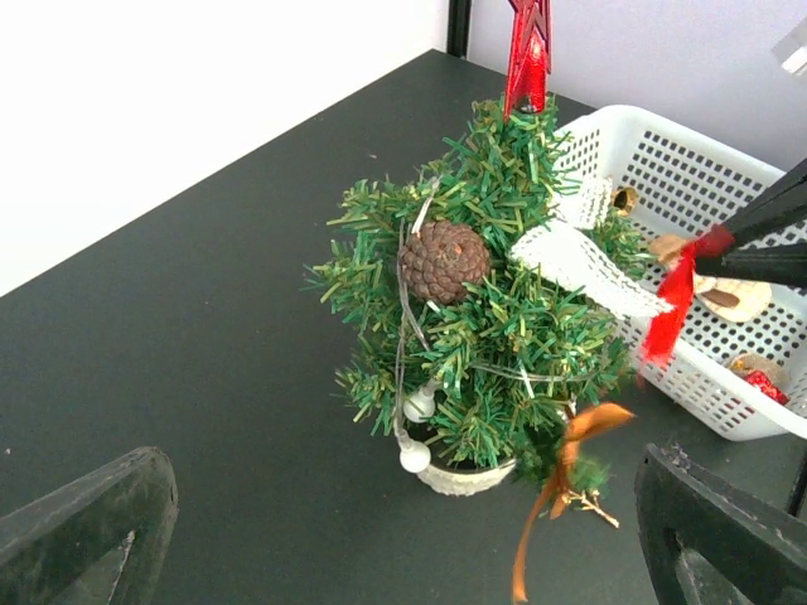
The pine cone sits 4.9 inches from the gripper's fingertips.
